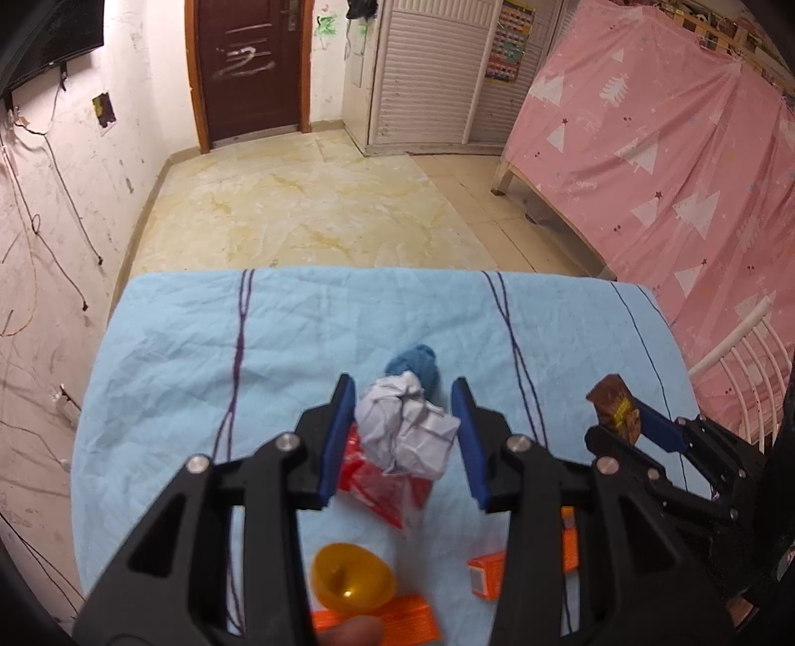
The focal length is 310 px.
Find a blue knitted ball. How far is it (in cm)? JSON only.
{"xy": [418, 360], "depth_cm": 17.4}
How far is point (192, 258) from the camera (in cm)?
117.5
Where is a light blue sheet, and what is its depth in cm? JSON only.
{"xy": [158, 393], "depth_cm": 15.4}
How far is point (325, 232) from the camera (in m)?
1.374
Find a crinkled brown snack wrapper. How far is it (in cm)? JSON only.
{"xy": [611, 398], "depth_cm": 13.7}
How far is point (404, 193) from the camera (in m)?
1.645
